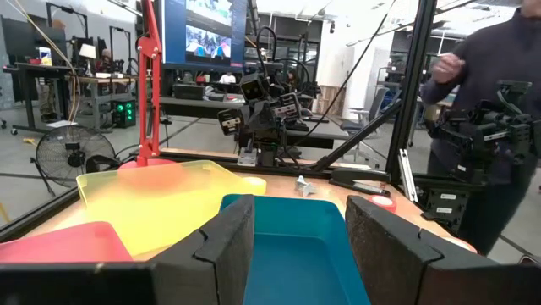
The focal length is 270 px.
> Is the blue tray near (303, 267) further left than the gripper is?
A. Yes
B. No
B
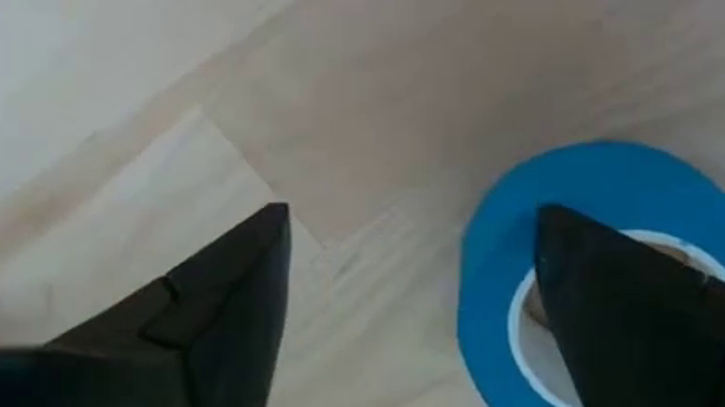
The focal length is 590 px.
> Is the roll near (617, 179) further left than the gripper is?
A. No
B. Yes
A
